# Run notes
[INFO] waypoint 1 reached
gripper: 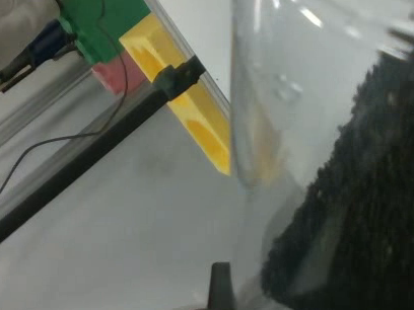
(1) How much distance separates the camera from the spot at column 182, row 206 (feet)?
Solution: 4.7
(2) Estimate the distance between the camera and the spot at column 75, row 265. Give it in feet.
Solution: 4.9
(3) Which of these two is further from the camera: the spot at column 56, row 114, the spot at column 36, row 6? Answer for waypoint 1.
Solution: spot at column 56, row 114
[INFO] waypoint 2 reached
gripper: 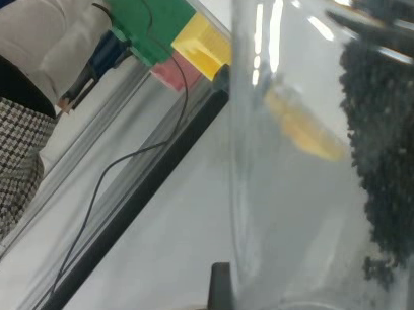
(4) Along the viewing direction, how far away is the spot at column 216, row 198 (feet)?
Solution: 5.1
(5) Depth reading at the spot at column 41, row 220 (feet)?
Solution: 8.3
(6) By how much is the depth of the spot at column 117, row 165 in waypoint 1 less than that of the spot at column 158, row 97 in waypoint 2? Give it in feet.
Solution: 2.3
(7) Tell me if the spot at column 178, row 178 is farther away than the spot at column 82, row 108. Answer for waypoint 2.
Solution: No
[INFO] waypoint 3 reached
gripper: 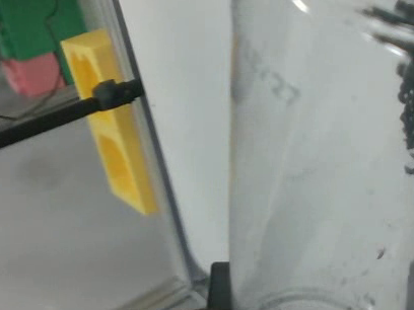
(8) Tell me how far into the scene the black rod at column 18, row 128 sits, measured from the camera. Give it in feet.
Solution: 2.5
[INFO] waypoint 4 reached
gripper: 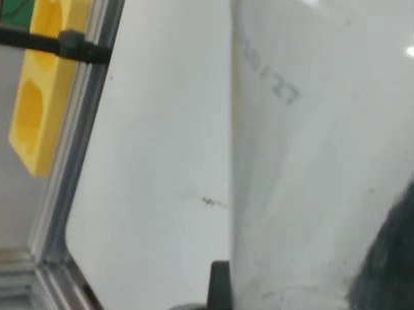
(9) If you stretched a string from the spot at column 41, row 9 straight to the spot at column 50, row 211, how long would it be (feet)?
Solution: 1.0
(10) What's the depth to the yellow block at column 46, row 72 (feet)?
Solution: 3.1
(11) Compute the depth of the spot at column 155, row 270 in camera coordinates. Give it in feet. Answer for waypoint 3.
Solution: 3.9
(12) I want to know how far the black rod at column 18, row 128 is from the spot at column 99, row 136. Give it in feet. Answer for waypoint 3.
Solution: 1.0
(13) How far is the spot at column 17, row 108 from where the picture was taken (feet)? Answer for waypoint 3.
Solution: 7.2
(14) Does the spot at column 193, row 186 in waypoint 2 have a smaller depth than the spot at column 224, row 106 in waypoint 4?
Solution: No
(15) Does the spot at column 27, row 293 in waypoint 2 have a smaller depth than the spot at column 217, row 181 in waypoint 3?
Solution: No
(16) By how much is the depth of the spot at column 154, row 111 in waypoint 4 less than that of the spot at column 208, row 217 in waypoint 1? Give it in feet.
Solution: 2.2
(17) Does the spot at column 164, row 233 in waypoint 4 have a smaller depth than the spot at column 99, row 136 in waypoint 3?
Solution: Yes
